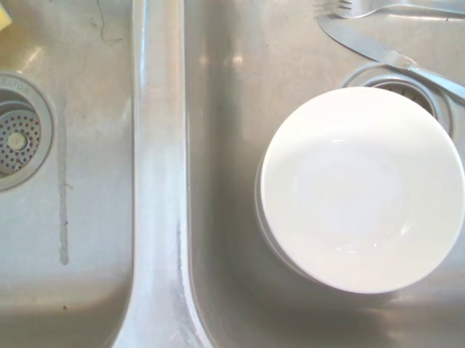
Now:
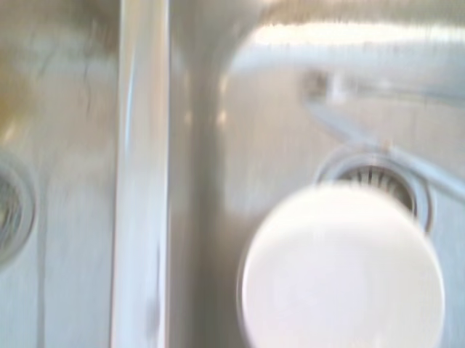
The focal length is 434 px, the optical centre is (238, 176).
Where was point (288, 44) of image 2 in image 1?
out of view
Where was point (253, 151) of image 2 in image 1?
[269, 74]
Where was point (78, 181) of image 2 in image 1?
[95, 105]
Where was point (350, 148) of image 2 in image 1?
[369, 70]
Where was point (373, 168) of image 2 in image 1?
[394, 87]
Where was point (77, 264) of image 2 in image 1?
[96, 186]
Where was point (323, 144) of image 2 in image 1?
[341, 66]
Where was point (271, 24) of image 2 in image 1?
out of view
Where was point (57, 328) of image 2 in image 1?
[78, 248]
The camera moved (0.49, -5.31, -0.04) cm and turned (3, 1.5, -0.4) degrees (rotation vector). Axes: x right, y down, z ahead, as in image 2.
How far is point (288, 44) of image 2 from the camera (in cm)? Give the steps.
In image 1: out of view, so can't triangulate
Depth ~ 44.7 cm
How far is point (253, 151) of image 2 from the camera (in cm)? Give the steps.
In image 1: (269, 74)
Lens distortion: small
With the camera's turn undone = (269, 74) rotated by (-3, -1.5, 0.4) degrees = (258, 98)
Shift in y = 98 - 151 = -53 px
Pixels from centre = 98 - 176 = -78 px
Depth = (focal length * move down - pixels from centre * move ahead) / shift = (434 * (-5.31) - (-78) * (-0.04)) / (-53) = (-2304.54 - 3.12) / (-53) = -2307.66 / (-53) = 43.5 cm
